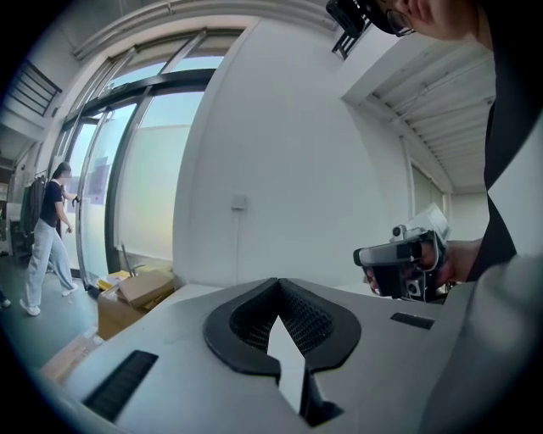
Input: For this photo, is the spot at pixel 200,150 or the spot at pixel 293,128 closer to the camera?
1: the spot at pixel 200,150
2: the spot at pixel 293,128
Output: 1
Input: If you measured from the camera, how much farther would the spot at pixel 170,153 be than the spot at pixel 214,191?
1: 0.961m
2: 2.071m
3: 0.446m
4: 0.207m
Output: 4
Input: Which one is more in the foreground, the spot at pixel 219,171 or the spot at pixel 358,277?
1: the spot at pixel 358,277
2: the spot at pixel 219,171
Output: 2
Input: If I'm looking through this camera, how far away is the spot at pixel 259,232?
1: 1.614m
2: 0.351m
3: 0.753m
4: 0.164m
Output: 3
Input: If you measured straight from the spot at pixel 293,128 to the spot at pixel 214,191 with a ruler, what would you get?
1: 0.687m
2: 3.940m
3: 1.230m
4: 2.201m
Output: 1
